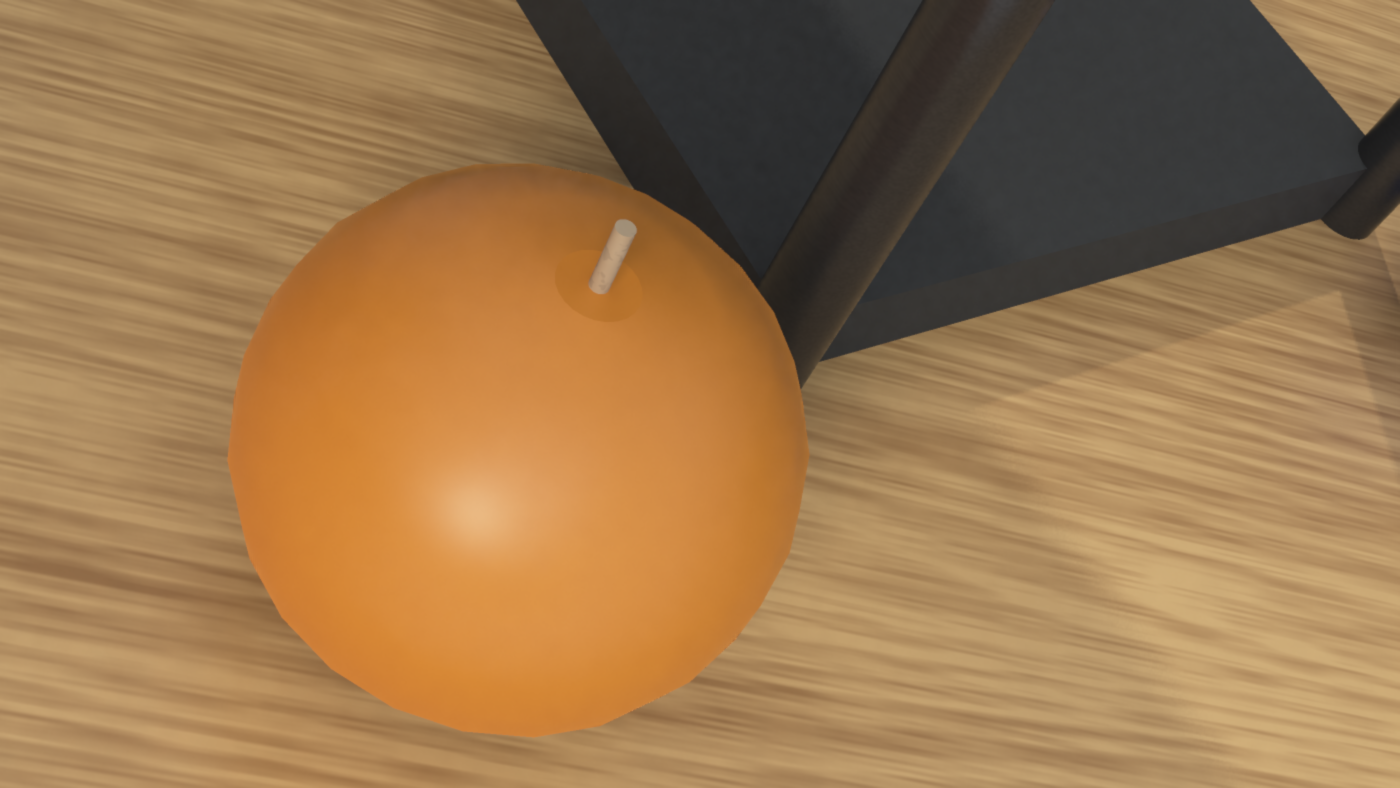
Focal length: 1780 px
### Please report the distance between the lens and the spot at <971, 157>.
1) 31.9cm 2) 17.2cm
1

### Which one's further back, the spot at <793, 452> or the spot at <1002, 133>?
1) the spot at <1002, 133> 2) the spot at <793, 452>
1

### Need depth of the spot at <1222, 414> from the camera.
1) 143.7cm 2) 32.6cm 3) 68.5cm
2

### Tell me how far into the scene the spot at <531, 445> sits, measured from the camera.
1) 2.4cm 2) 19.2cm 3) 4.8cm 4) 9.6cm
2

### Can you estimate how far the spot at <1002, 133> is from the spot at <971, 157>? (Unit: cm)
1.1cm

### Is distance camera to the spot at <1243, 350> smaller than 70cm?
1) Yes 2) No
1

